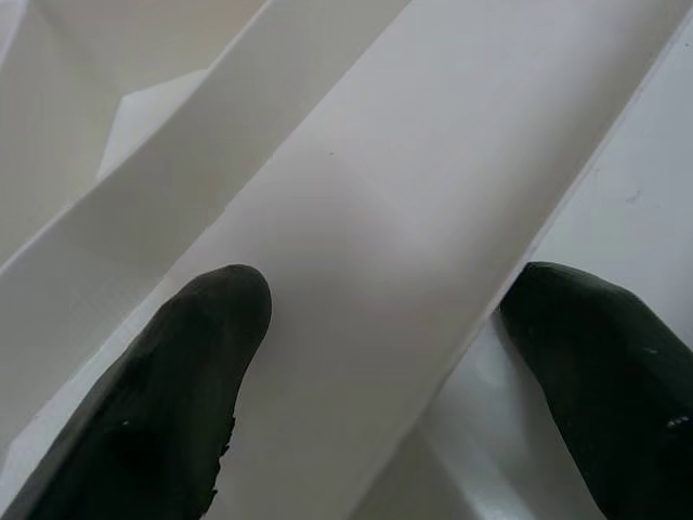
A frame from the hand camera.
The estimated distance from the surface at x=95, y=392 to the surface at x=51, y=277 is 1.8 in.
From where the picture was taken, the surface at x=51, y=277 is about 3.7 in away.
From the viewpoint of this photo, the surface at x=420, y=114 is 5.0 in away.
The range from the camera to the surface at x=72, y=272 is 3.8 in.
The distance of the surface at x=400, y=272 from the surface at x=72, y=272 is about 3.0 in.
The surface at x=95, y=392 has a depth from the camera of 2.4 in.
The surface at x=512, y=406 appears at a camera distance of 3.5 in.
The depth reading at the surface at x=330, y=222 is 4.8 in.
